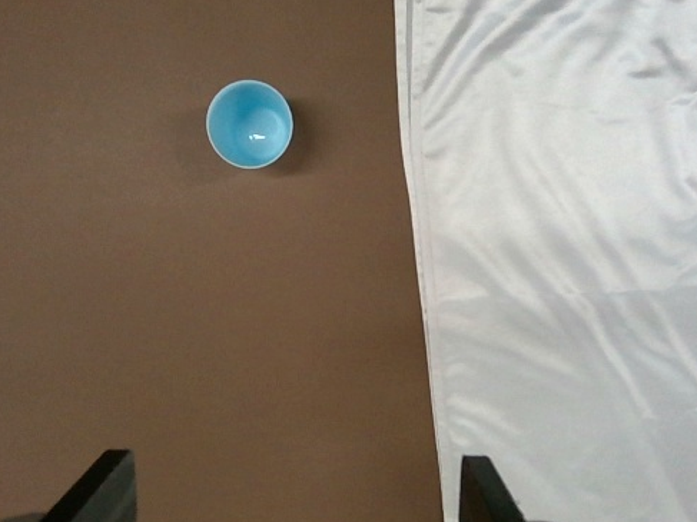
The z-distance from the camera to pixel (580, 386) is 24 inches.
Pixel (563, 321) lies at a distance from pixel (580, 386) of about 3 inches.
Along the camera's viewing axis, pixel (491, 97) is 22 inches out.
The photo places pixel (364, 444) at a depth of 24 inches.
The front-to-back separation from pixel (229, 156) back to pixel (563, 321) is 3 inches.
